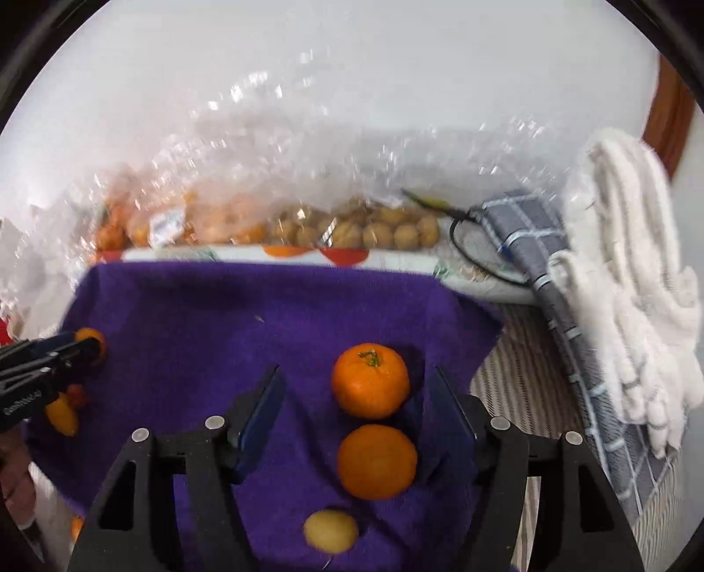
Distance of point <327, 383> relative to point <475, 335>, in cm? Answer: The distance from point <475, 335> to point <327, 383> is 10.3 cm.
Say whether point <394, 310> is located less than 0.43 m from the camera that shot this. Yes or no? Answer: yes
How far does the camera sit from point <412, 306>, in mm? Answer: From the viewpoint of this photo, point <412, 306> is 171 mm away.
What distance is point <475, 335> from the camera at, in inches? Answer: In this image, the depth of point <475, 335> is roughly 6.7 in.
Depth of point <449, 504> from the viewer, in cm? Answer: The range from the camera to point <449, 504> is 9.8 cm.
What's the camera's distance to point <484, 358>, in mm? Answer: The depth of point <484, 358> is 170 mm.
